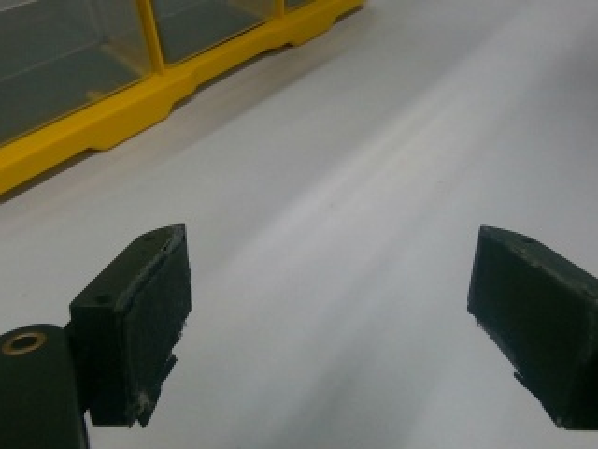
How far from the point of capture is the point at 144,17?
241 mm

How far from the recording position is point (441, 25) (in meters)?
0.399

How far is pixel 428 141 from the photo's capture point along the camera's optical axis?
0.281 m

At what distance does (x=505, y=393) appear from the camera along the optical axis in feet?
0.570

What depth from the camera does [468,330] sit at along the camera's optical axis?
0.192 meters

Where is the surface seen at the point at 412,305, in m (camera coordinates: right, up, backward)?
(0.055, -0.040, -0.199)

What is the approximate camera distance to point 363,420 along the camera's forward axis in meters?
0.164

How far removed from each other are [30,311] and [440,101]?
0.980 ft

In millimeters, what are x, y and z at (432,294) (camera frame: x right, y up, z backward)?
(67, -35, -203)

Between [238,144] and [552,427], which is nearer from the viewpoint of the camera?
[552,427]

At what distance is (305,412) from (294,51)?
0.292 meters

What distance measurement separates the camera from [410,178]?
25.6cm

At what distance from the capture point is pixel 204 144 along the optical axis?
265mm

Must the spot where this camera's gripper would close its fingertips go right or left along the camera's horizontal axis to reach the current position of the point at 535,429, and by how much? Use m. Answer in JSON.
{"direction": "right", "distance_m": 0.087}

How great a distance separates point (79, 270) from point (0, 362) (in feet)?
0.518

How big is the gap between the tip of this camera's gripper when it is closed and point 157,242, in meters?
0.048

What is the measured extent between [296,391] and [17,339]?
0.413 feet

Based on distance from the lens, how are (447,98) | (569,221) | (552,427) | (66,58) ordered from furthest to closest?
(447,98), (569,221), (66,58), (552,427)

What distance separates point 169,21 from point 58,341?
9.89 inches

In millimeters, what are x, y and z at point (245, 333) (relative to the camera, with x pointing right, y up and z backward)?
(-24, -50, -184)

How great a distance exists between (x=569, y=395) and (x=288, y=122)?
0.801ft

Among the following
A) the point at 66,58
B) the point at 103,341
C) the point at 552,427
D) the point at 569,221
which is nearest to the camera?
the point at 103,341

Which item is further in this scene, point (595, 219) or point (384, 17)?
point (384, 17)

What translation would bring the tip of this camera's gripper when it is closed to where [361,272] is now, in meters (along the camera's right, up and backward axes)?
(0.023, -0.018, -0.096)

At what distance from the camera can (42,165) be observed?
23.0 centimetres

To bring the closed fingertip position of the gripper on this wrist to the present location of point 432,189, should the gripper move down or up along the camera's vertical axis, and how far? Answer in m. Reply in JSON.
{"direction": "up", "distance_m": 0.028}
